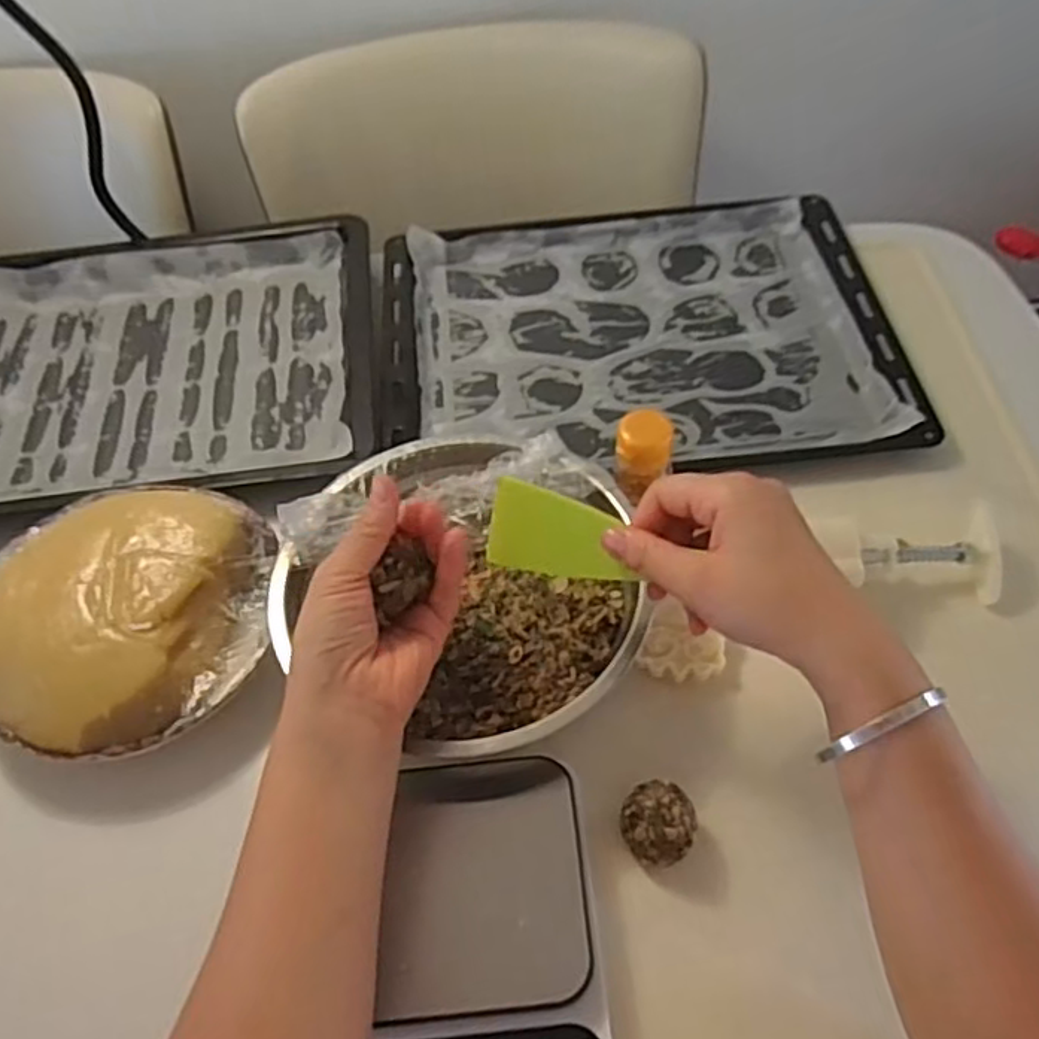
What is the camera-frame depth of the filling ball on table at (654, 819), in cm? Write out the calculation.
Edge pixels: (658, 779), (658, 870)
Real span parallel to the image plane ≈ 4.9 cm
Span in the image = 870 − 779 = 91 px
Focal length ≈ 850 px
Depth = focal length × real span ÷ span in the image = 850 × 4.9 ÷ 91 = 45.8 cm
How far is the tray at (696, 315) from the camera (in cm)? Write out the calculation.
Edge pixels: (386, 376), (897, 333)
Real span parallel to the image plane ≈ 42.1 cm
Span in the image = √((897 − 386)² + (376 − 333)²) = 513 px
Depth = focal length × real span ÷ span in the image = 850 × 42.1 ÷ 513 = 69.8 cm
